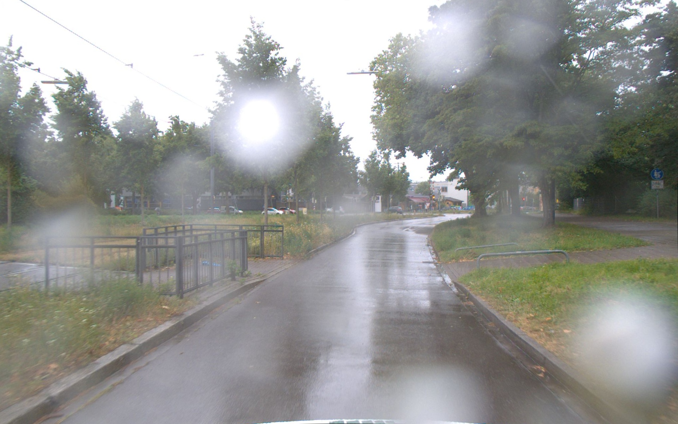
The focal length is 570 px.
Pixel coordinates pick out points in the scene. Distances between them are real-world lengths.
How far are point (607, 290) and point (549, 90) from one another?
20827 millimetres

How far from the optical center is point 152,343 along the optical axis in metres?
6.41

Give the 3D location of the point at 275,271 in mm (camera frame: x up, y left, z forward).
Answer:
(-1450, 1665, 13740)

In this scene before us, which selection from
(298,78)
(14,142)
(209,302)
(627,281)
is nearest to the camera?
(209,302)

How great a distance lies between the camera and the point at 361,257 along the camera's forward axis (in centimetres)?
1770

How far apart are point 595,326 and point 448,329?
5.82ft

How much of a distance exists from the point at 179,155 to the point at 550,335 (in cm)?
3405

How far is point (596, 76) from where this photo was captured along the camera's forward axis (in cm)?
2467

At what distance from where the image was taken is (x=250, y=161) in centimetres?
2009

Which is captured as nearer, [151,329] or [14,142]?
[151,329]

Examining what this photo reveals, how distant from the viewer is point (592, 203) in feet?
155

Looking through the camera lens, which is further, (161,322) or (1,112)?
(1,112)

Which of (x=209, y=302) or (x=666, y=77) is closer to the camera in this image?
(x=209, y=302)

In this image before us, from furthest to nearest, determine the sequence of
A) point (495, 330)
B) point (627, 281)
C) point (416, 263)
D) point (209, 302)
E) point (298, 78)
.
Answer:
1. point (298, 78)
2. point (416, 263)
3. point (627, 281)
4. point (209, 302)
5. point (495, 330)

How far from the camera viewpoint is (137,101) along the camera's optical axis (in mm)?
32732

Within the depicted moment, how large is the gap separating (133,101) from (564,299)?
29600 mm

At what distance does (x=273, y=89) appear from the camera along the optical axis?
19915 mm

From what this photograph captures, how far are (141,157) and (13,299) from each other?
2500 centimetres

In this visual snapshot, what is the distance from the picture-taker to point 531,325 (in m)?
7.24

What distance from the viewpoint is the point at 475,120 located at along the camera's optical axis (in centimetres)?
2447

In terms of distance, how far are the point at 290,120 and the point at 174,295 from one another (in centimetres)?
1259

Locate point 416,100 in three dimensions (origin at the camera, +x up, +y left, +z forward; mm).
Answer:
(7116, -4961, 39373)

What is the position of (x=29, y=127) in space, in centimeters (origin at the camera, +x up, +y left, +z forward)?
(290, 1182, 2139)
